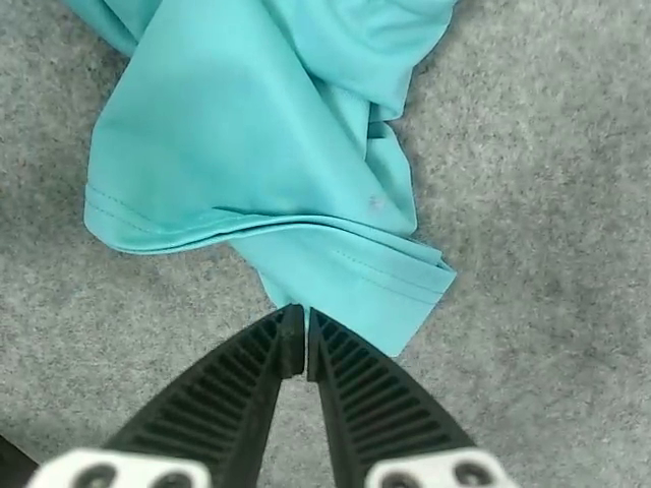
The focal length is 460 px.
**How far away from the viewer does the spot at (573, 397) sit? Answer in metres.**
about 0.274 metres

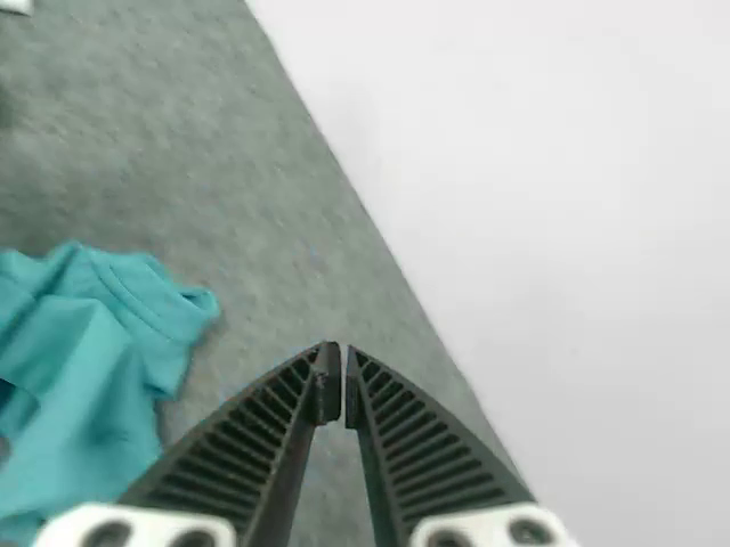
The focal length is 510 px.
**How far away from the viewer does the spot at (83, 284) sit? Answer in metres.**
about 0.343 metres

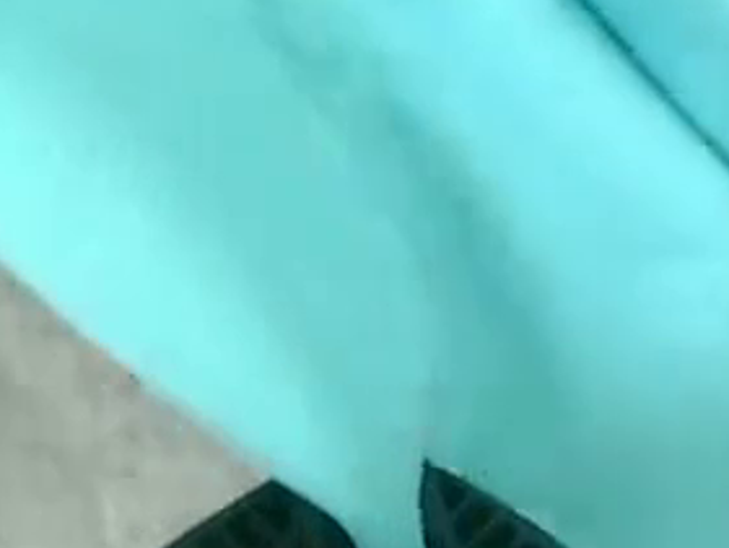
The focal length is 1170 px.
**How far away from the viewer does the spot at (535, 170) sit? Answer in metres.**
about 0.134 metres

